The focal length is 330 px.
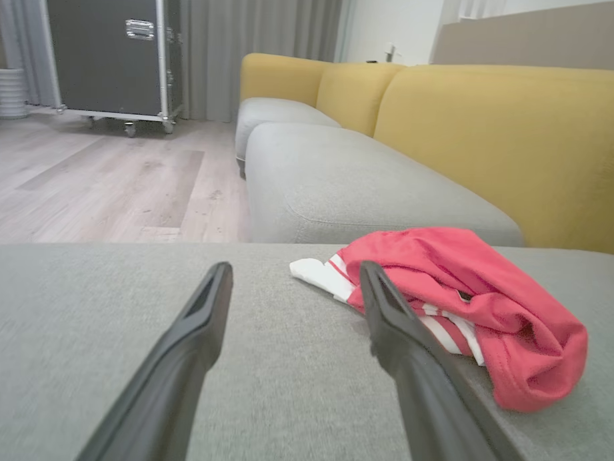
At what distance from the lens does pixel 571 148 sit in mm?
703

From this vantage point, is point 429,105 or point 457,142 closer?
point 457,142

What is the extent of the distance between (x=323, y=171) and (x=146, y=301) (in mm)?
598

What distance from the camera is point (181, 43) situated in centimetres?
282.7

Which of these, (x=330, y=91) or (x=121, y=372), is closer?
(x=121, y=372)

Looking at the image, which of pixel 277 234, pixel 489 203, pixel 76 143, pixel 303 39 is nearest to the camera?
pixel 277 234

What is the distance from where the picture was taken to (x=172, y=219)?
4.045ft

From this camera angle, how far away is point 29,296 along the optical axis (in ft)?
0.878

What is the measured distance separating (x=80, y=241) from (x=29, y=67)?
2762 millimetres

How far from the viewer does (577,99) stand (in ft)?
2.326

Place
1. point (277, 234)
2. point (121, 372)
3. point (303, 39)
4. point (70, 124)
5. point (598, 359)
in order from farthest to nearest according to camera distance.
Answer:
point (303, 39) > point (70, 124) > point (277, 234) > point (598, 359) > point (121, 372)

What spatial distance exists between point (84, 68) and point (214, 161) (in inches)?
41.76

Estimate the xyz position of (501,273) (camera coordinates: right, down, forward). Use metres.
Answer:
(0.148, 0.033, 0.251)

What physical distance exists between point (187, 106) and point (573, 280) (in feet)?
11.295

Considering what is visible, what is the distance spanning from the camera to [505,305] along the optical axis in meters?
0.231

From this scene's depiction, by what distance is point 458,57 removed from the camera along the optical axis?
61.97 inches

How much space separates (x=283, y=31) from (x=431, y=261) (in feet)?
11.413

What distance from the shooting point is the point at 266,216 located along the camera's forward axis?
0.739 m

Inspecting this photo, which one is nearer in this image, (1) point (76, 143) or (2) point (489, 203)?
(2) point (489, 203)

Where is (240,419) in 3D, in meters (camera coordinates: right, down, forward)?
(-0.041, 0.118, 0.193)

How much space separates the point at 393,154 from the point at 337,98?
1192mm

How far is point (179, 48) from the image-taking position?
274.7 centimetres

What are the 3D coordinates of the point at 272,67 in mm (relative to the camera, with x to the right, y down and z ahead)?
(-267, -1254, 2539)
